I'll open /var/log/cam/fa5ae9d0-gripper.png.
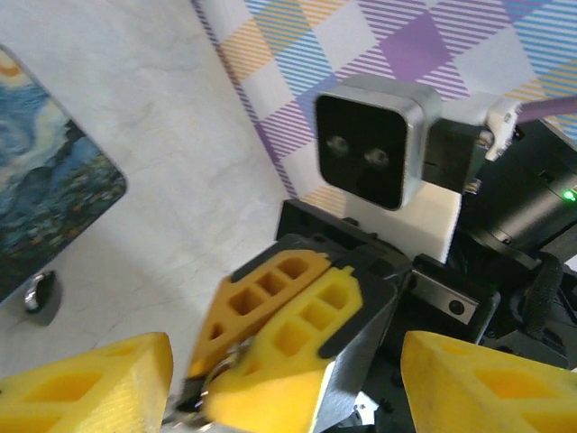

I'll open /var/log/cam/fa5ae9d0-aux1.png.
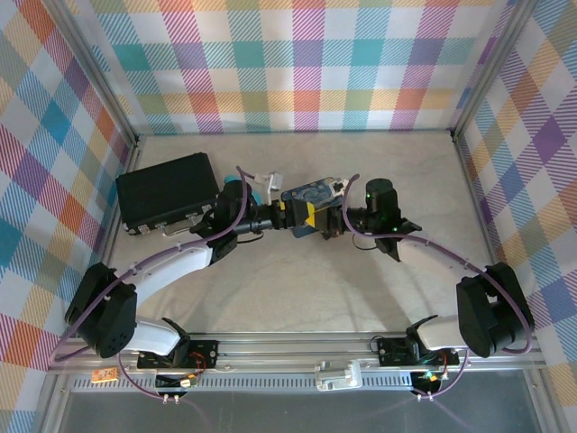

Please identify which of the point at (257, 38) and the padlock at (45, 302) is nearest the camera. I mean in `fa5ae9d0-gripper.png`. the padlock at (45, 302)
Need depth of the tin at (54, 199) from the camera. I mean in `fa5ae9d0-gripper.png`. 218 millimetres
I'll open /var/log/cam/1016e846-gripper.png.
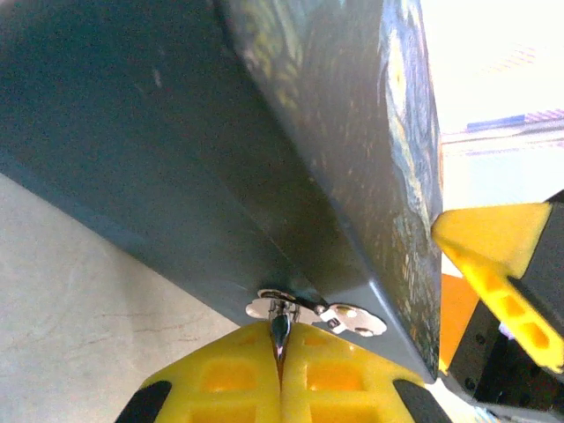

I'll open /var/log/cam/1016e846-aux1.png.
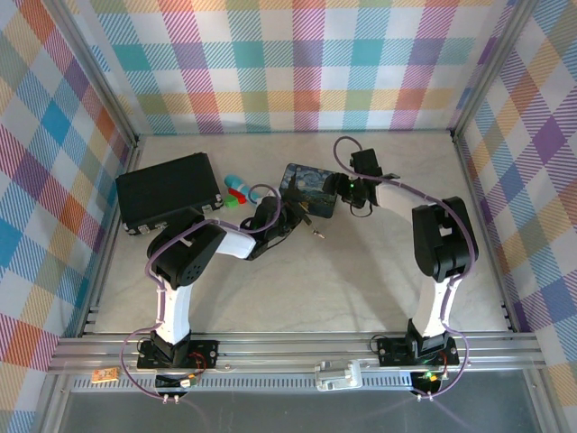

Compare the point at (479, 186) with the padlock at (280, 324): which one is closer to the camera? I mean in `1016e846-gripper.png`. the padlock at (280, 324)
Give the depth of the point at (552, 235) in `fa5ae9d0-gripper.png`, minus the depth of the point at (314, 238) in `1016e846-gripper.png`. 115 millimetres
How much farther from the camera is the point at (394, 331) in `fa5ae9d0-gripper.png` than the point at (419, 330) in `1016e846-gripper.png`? 47 millimetres
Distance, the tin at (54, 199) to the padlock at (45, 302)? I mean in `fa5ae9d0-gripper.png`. 72 millimetres
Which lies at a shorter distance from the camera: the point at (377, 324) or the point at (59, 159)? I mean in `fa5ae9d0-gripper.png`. the point at (377, 324)
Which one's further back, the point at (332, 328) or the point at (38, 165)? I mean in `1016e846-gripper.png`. the point at (332, 328)
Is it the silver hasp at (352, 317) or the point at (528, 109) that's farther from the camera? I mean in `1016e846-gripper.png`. the point at (528, 109)
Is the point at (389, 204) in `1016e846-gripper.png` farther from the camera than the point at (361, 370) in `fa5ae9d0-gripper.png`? no
